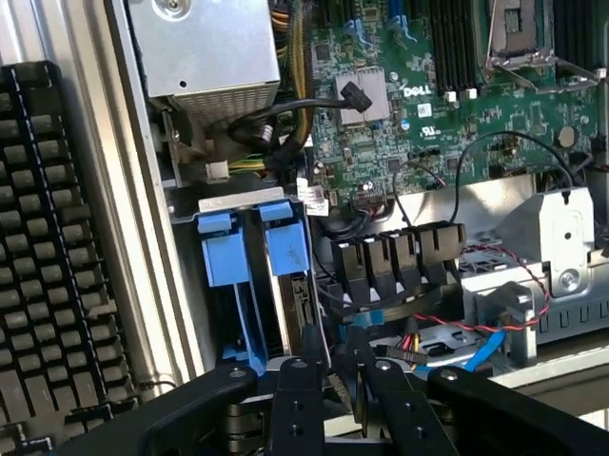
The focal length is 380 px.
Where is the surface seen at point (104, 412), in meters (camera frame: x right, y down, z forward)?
(-0.177, 0.160, 0.328)

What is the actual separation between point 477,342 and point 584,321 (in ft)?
0.36

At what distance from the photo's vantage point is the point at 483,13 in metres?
0.34

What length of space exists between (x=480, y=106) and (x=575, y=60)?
0.337ft

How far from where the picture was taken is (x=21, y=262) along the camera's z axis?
0.975 feet

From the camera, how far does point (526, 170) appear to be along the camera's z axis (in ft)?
1.22

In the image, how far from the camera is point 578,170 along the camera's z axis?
1.192 ft

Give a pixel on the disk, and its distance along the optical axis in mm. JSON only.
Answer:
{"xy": [297, 318], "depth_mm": 216}

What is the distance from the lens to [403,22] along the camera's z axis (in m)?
0.32

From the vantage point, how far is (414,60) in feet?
1.11

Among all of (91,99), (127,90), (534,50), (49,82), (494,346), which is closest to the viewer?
(127,90)

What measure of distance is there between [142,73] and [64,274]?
0.21 metres

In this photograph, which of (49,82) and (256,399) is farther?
(49,82)

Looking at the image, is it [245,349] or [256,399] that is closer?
[256,399]

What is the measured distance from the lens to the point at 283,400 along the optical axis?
0.09 metres

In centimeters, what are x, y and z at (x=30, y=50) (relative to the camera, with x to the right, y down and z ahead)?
(-22.7, -15.1, 30.8)

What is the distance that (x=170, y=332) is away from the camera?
1.171 ft

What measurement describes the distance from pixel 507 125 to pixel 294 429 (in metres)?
0.38
